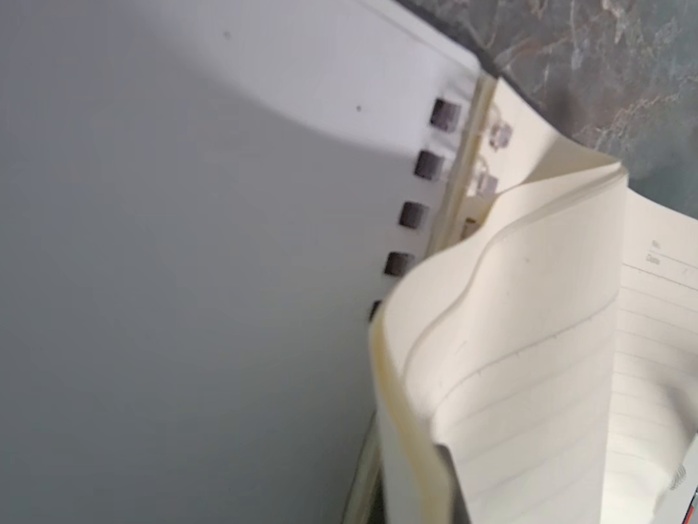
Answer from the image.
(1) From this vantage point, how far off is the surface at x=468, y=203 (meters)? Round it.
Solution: about 0.10 m
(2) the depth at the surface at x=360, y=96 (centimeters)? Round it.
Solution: about 8 cm
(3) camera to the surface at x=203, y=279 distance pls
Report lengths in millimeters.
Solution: about 70 mm
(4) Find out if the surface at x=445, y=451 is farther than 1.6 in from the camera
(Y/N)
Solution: Y
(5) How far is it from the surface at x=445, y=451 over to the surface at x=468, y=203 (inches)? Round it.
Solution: about 2 in
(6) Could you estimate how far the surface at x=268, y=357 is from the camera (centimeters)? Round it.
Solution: about 8 cm
